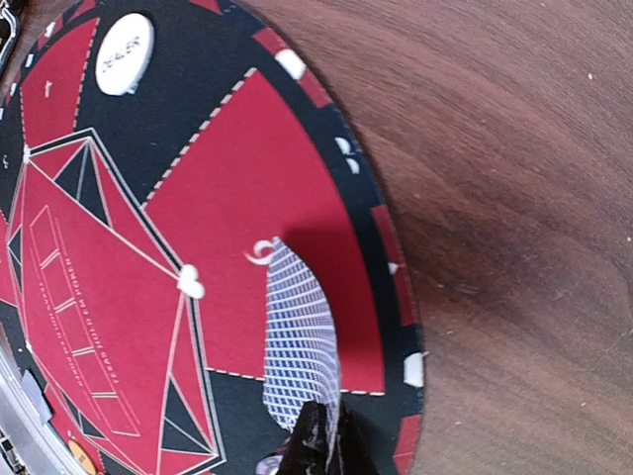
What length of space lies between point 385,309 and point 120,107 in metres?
0.166

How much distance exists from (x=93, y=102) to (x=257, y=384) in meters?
0.183

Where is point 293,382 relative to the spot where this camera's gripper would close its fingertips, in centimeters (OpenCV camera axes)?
(-1.2, 0.1, 2.7)

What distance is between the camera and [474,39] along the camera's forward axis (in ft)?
0.317

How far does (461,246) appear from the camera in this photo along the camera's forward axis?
0.360ft

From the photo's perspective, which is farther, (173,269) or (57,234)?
(57,234)

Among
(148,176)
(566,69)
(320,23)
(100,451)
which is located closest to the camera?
(566,69)

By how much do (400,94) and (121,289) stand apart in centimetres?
17.4

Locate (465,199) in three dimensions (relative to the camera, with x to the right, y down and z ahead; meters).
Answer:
(0.049, -0.012, 0.107)

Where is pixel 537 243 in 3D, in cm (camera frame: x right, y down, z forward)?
(7.5, 0.3, 10.1)

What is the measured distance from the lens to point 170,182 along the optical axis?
0.144 m

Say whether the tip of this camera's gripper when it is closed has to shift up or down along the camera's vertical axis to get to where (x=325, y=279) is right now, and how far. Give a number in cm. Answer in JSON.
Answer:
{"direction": "up", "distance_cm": 3.8}

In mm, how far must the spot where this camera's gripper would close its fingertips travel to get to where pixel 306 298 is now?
40

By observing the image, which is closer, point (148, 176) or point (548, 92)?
point (548, 92)

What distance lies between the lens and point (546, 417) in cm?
10.5

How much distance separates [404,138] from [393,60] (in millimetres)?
29

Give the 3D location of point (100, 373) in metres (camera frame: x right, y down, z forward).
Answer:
(-0.162, 0.102, 0.196)

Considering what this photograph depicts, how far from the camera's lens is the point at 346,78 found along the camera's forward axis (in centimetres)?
11.4

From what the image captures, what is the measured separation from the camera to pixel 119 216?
0.526 ft

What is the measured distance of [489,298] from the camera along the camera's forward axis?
0.109 m

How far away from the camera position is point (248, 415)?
0.150 metres

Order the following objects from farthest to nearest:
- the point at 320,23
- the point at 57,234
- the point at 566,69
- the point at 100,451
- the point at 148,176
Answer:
the point at 100,451, the point at 57,234, the point at 148,176, the point at 320,23, the point at 566,69

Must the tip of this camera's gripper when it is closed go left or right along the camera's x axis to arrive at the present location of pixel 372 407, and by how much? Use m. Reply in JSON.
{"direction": "right", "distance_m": 0.020}

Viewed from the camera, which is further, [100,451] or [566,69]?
[100,451]

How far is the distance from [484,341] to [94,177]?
21.4cm

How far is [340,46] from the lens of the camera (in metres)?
0.113

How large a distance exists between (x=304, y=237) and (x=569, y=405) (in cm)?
13.2
